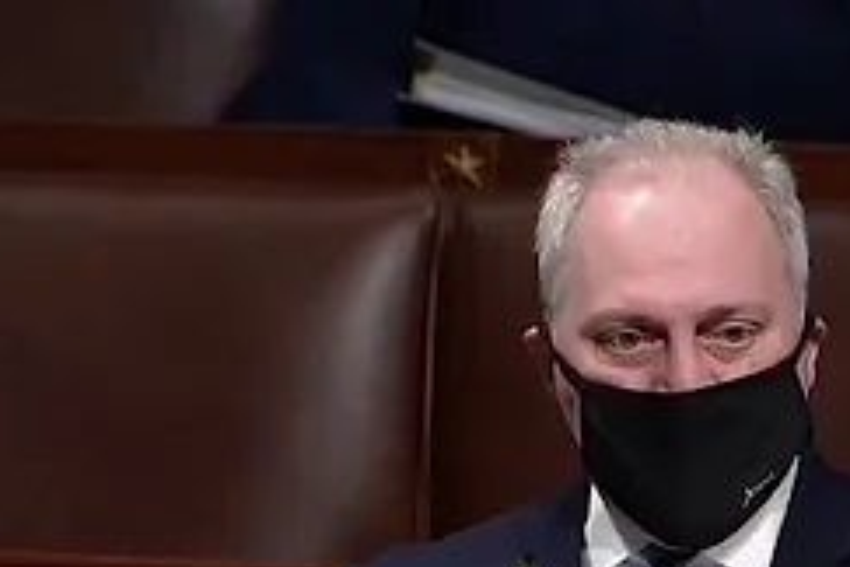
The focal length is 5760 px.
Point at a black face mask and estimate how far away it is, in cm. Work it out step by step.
Pixel: (694, 449)
Opposite edges: (585, 467), (809, 432)
Size in the image = √((809 - 585)² + (467 - 432)²) = 227 px
Actual size ≈ 13.0 cm
Depth = focal length · actual size / size in the image = 5760 · 13.0 / 227 = 329.9 cm
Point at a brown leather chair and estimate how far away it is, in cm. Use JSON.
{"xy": [47, 362], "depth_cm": 434.7}
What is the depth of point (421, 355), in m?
4.37
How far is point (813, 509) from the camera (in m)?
3.37
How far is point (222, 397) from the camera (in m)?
4.33
